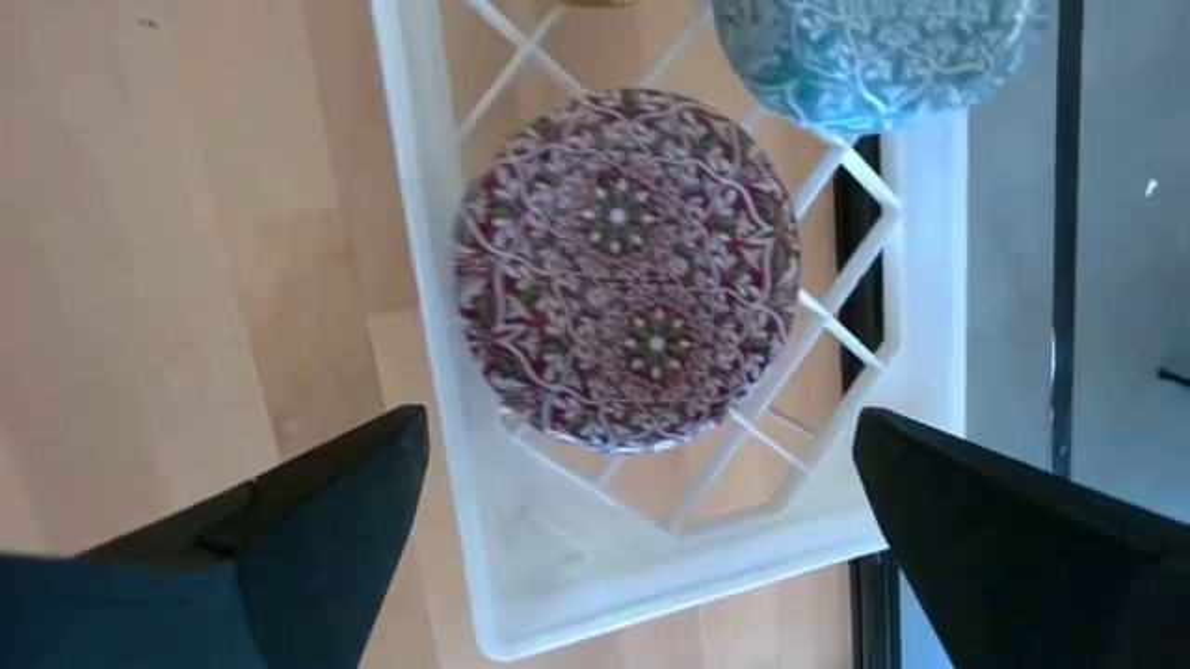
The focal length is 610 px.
Q1. Not the length, the width: how wide is the red patterned bowl at (625, 229), in cm?
A1. 5.7 cm

Q2. How far back from the lens is the red patterned bowl at (625, 229), in cm?
A2. 9.8 cm

Q3. What's the range from the camera to the white rack at (584, 565), in cm?
A3. 14.7 cm

Q4. The white rack at (584, 565) is how far from the blue patterned bowl at (852, 65), in cm?
A4. 12.1 cm

